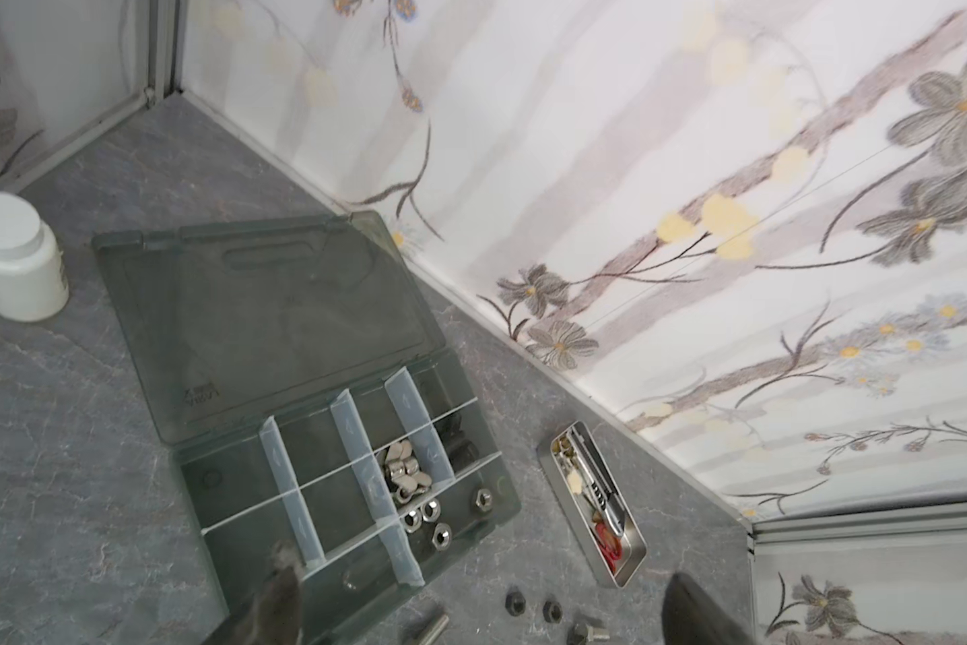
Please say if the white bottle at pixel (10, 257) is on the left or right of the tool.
Left
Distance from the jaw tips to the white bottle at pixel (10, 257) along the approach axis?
Approx. 23.4cm
